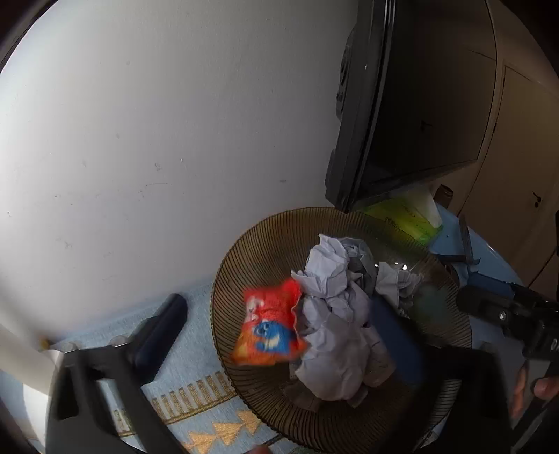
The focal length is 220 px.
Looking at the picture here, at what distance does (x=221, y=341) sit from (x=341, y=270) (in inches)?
4.76

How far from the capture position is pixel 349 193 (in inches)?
3.91

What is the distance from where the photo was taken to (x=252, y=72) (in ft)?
0.417

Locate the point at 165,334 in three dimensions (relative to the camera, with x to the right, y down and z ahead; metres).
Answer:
(-0.049, 0.045, 0.079)

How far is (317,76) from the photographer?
0.158 m

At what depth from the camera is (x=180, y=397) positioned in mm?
144

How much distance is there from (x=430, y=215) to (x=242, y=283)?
316mm

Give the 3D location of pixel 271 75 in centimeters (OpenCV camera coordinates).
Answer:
(-0.5, -12.5, 13.6)

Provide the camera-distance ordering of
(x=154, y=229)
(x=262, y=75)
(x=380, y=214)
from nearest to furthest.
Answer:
(x=262, y=75) < (x=154, y=229) < (x=380, y=214)

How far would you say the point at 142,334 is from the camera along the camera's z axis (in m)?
0.067

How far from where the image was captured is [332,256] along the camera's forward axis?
0.202 meters

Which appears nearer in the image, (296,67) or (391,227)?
(296,67)

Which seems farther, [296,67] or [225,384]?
[225,384]

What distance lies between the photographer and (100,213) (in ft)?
0.393

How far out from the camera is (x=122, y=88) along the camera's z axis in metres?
0.083

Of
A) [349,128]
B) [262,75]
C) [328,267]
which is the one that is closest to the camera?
[349,128]

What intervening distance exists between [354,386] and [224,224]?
7.04 inches

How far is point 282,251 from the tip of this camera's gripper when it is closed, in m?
0.109

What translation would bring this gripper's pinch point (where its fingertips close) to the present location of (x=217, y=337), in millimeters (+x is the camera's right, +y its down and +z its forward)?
(-41, 36, 0)

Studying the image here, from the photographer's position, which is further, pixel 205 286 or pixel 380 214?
pixel 380 214

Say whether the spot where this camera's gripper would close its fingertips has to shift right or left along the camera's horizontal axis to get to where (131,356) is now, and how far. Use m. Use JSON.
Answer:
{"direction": "left", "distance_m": 0.052}

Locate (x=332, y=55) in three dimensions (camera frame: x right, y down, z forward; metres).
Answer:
(0.052, -0.169, 0.148)

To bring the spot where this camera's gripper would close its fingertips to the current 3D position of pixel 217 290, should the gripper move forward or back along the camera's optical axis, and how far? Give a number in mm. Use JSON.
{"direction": "forward", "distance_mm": 28}

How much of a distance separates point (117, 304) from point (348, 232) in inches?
11.01

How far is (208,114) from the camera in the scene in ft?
0.430

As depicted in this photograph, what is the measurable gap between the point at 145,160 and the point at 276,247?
156mm

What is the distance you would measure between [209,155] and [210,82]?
2.26 inches
